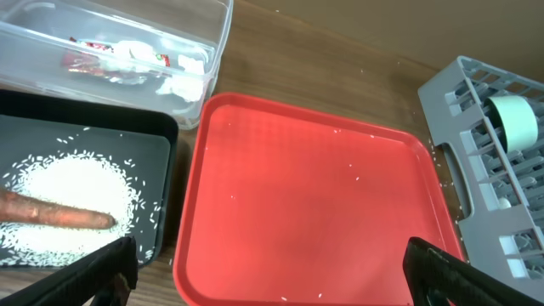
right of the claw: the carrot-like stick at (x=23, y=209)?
no
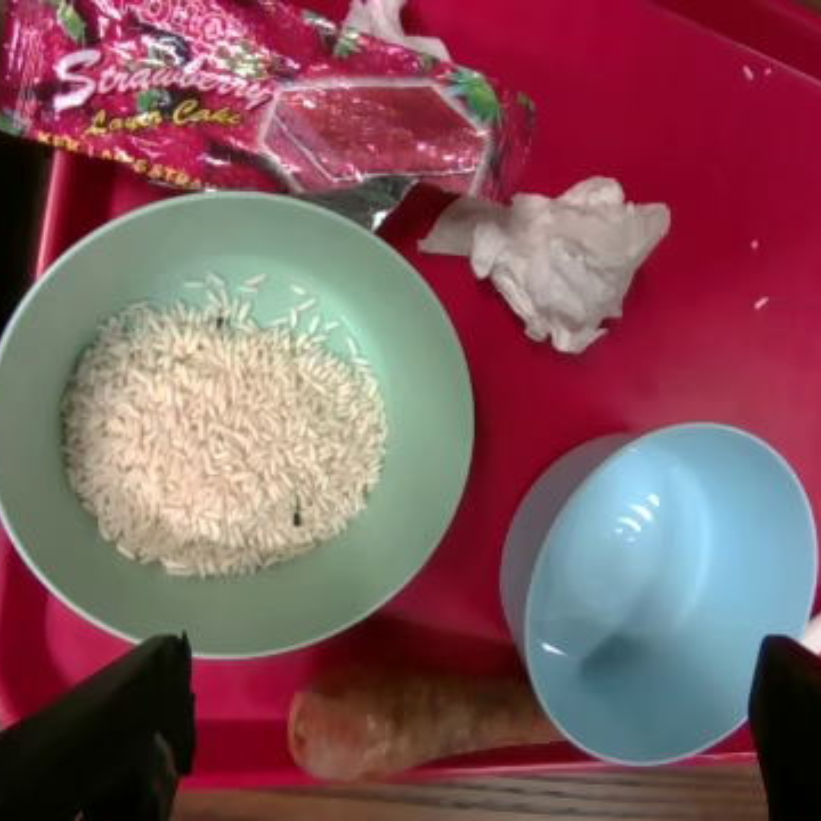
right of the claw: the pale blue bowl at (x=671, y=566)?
yes
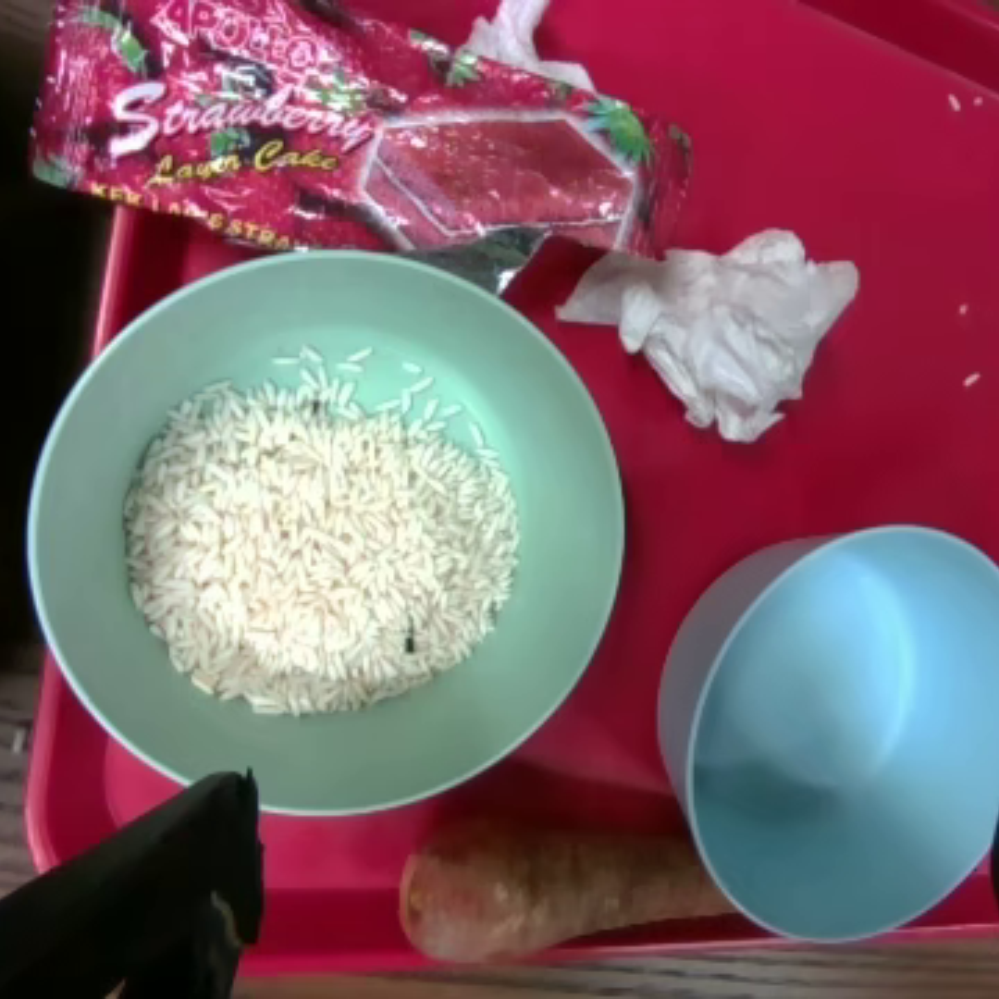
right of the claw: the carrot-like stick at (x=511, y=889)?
no
